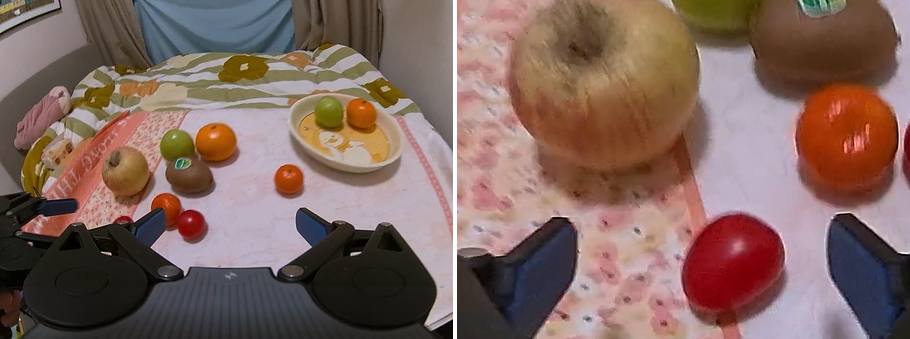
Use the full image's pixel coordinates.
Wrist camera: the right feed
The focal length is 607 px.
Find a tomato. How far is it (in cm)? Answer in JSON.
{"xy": [733, 263], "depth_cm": 18.5}
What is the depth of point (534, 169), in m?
0.245
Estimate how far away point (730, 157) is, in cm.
24.2
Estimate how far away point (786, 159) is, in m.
0.239
